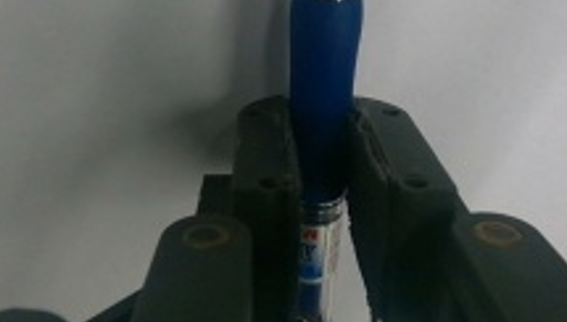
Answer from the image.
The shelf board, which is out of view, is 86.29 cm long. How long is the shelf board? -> 86.29 cm
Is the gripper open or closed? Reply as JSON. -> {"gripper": "closed", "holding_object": true}
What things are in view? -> A blue marker-like object with a printed label lower down, dark gripper jaws, and a plain pale surface behind them.
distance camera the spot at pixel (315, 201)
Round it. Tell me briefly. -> The depth at the spot at pixel (315, 201) is 10 cm.
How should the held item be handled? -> Keep a firm but gentle grip on its sides so that it doesn't slip or get crushed.
